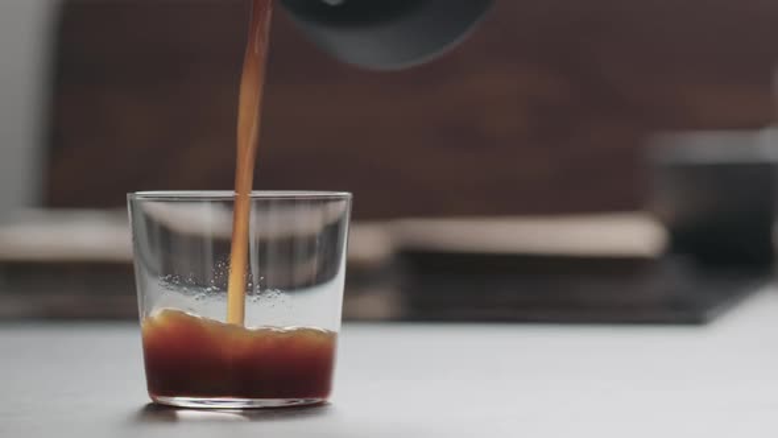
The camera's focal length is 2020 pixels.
How wide is the clear glass tumbler, so I know how far to open the claw (cm)? Digits only.
8.0

The glass rim: how long (cm)? Digits only.
8.3

If you measured straight from the clear glass tumbler seen at (270, 297) to the glass base seen at (235, 403) with a ruler, what would you get (cm)? Digits only.
4.1

